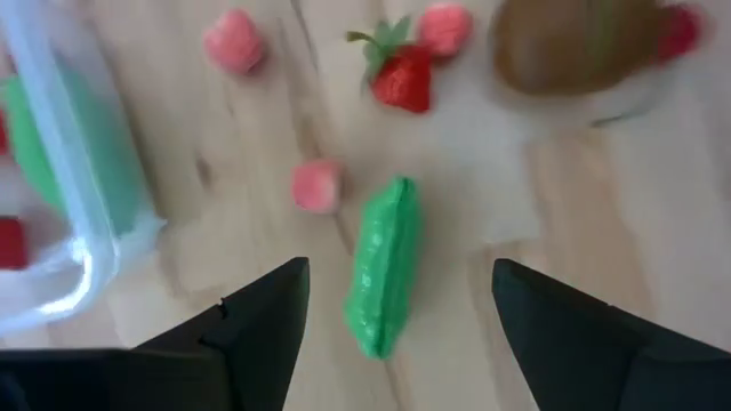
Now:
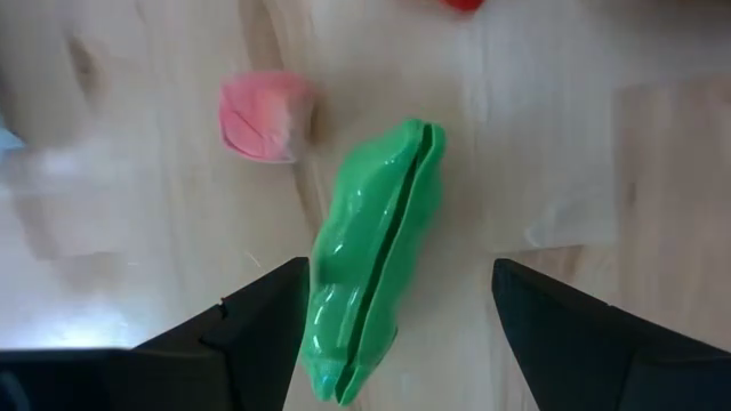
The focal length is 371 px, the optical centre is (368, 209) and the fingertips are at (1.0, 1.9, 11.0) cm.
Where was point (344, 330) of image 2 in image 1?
[378, 305]
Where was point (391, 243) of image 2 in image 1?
[399, 248]
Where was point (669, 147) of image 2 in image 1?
[560, 177]
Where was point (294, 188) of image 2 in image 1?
[335, 228]
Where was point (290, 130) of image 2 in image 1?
[333, 193]
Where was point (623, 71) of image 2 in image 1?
[520, 136]
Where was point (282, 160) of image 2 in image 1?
[330, 210]
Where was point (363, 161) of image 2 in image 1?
[377, 204]
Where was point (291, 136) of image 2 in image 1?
[334, 196]
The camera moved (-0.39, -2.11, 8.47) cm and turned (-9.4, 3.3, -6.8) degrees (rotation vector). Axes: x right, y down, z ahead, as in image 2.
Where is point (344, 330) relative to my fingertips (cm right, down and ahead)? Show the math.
Match in image 1: (378, 305)
Lens distortion: small
Without the rotation = (378, 305) rotated by (9.4, -3.3, 6.8) degrees = (349, 242)
Disparity in y = 242 - 330 = -88 px
Pixels from centre = 242 - 209 = 33 px
Depth = (focal length * move down - pixels from centre * move ahead) / disparity = (371 * (-2.11) - 33 * 8.47) / (-88) = (-782.81 - 279.51) / (-88) = -1062.32 / (-88) = 12.1 cm
Right of the camera = (x - centre x) * depth / focal length = (344 - 368) * 12.1 / 371 = -0.8 cm
Down from the camera = (y - centre y) * depth / focal length = (330 - 209) * 12.1 / 371 = 3.9 cm
From the fingertips = (right, down, depth) - fingertips = (-0.8, 3.9, 12.1) - (1.0, 1.9, 11.0) = (-1.8, 2.0, 1.1) cm
Would the fingertips close on that exact spot? no
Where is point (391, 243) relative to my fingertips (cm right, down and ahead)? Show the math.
Match in image 1: (399, 248)
Lens distortion: small
Without the rotation = (399, 248) rotated by (9.4, -3.3, 6.8) degrees = (376, 189)
Disparity in y = 189 - 243 = -54 px
Pixels from centre = 189 - 209 = -20 px
Depth = (focal length * move down - pixels from centre * move ahead) / disparity = (371 * (-2.11) - (-20) * 8.47) / (-54) = (-782.81 - (-169.4)) / (-54) = -613.41 / (-54) = 11.4 cm
Right of the camera = (x - centre x) * depth / focal length = (391 - 368) * 11.4 / 371 = 0.7 cm
Down from the camera = (y - centre y) * depth / focal length = (243 - 209) * 11.4 / 371 = 1.0 cm
From the fingertips = (right, down, depth) - fingertips = (0.7, 1.0, 11.4) - (1.0, 1.9, 11.0) = (-0.3, -0.9, 0.4) cm
Would the fingertips close on that exact spot? maybe
